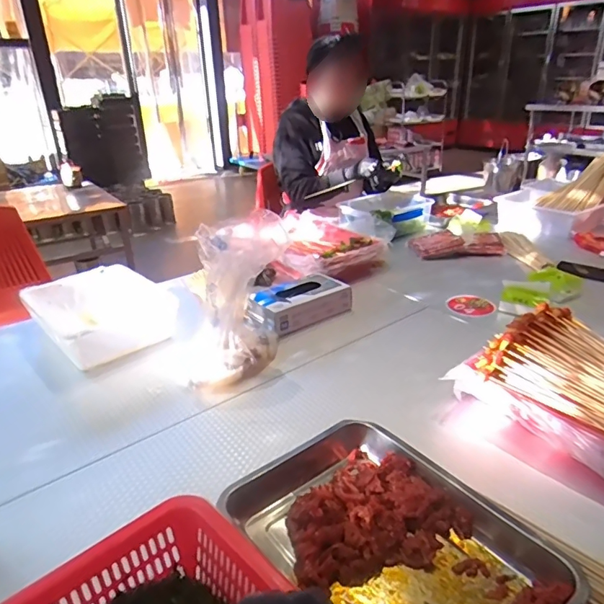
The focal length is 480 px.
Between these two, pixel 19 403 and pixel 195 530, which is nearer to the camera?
pixel 195 530

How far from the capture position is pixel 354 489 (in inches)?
24.25

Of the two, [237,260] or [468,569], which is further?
[237,260]

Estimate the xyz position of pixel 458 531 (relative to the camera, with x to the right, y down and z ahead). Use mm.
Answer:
(191, 280, 584)

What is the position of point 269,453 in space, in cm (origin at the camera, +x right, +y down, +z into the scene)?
(-4.9, 22.4, 71.0)

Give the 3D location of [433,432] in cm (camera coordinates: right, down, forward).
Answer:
(20.1, 20.0, 73.2)

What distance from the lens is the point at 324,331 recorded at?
1.066 metres

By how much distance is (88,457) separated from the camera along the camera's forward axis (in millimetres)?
711

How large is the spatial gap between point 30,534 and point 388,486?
461 millimetres

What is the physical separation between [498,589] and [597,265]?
110.0 cm

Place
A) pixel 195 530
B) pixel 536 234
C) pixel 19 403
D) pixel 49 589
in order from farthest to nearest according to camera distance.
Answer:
pixel 536 234, pixel 19 403, pixel 195 530, pixel 49 589

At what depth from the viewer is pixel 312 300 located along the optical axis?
107.4 centimetres

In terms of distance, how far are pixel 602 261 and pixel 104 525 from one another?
1.375m

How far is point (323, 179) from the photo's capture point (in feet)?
5.518

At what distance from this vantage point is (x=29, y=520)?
61.6 cm

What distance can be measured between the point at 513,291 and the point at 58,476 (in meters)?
0.932

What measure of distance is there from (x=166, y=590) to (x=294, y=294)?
27.64 inches

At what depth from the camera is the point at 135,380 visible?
2.974ft

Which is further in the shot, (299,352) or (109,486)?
(299,352)

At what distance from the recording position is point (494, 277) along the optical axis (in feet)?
4.225

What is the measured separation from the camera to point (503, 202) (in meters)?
1.642

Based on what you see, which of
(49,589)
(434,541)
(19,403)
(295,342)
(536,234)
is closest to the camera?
(49,589)

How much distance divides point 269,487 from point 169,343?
1.449 feet
